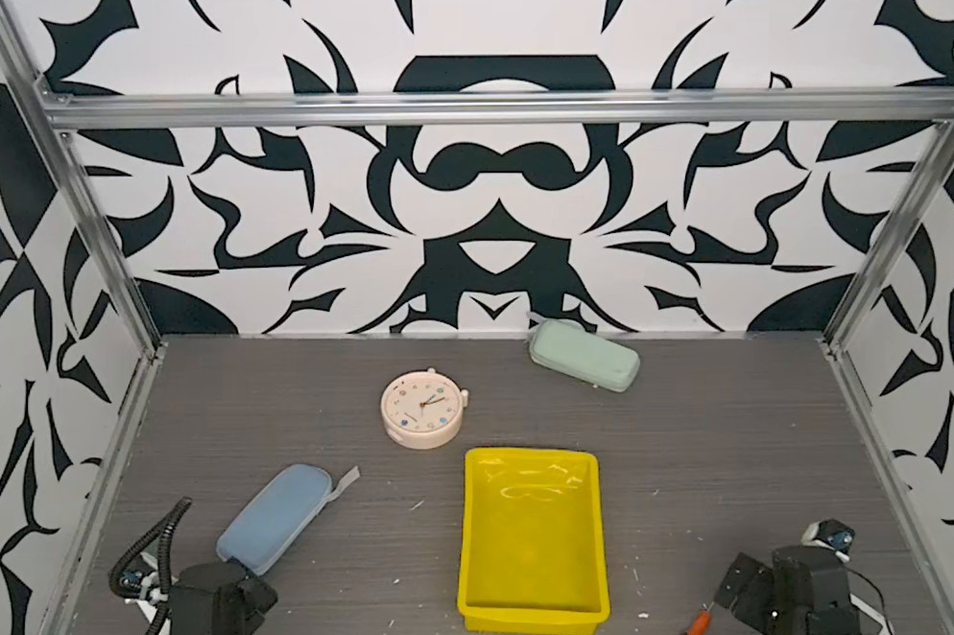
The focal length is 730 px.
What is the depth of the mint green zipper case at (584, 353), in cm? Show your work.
Actual size ≈ 19.6 cm
Edge pixels: (530, 330), (637, 376)
Size in pixels = √((637 − 530)² + (376 − 330)²) = 116 px
Depth = focal length × actual size ÷ size in pixels = 730 × 19.6 ÷ 116 = 123.3 cm
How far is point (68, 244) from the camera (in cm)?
105.4
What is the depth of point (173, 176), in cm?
104.7
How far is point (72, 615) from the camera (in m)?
0.952
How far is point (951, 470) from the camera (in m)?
1.008
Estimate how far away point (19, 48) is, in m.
0.888
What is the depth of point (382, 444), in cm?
109.0
